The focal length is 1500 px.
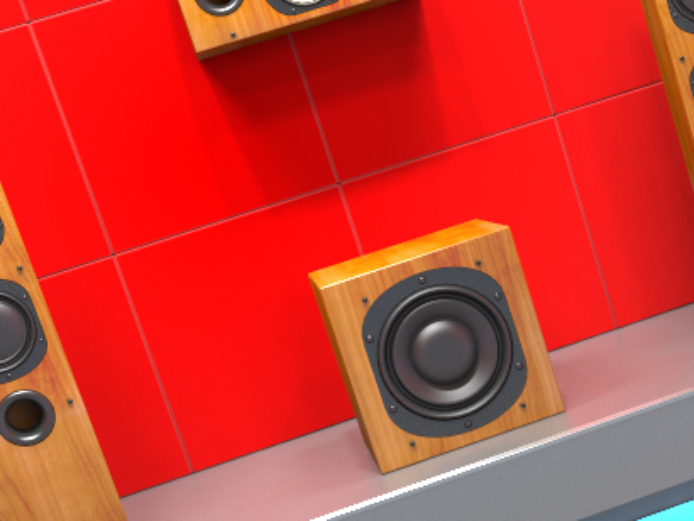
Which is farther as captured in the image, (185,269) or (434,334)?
(185,269)

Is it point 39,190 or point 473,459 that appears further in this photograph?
point 39,190

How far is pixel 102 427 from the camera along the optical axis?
3285mm

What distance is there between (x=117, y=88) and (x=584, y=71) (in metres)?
1.00

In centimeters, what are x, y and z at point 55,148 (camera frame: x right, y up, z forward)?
(-60, 23, 324)

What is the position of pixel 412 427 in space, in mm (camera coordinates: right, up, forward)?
(117, -302, 2717)

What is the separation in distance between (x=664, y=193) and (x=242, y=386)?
40.7 inches

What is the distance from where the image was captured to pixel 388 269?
2.70 m

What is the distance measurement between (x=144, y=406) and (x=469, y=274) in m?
0.92

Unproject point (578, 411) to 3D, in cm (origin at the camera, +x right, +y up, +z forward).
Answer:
(42, -28, 271)

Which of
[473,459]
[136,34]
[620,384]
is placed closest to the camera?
[473,459]

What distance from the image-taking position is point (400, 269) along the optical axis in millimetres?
2697

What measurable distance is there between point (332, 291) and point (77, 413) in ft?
1.67

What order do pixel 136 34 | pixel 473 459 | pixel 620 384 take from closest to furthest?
1. pixel 473 459
2. pixel 620 384
3. pixel 136 34

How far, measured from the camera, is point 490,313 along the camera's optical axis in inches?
107

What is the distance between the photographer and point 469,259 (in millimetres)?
2708

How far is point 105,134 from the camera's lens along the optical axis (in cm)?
325

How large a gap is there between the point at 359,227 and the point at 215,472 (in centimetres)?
61

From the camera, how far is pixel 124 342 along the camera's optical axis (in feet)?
10.8

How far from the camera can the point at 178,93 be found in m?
3.25

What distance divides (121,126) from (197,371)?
0.54m

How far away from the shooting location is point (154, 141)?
326cm
